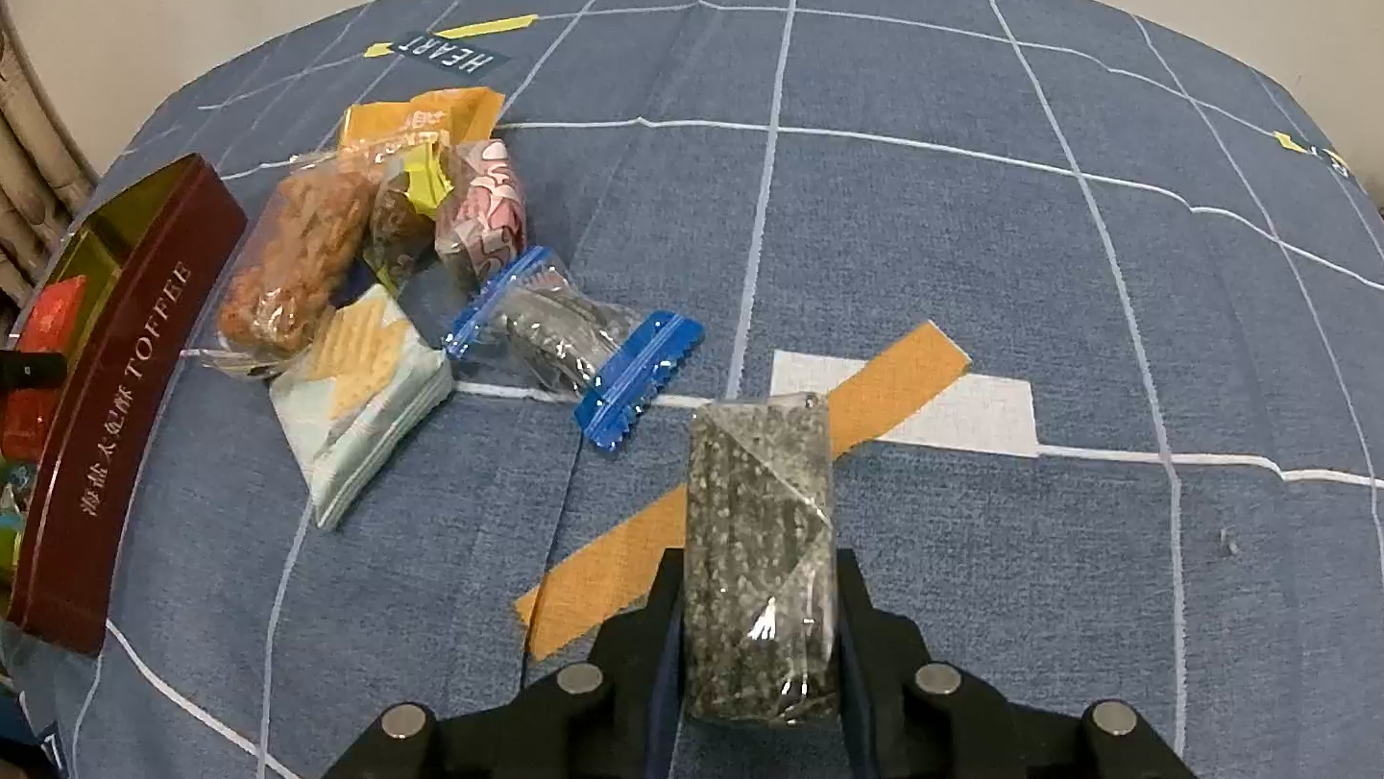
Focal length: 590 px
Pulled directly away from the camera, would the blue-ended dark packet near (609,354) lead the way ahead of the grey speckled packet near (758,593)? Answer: yes
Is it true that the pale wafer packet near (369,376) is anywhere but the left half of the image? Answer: no
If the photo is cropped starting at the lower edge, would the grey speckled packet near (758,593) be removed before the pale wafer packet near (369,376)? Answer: yes
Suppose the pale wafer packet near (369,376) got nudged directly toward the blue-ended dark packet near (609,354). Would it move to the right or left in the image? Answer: right
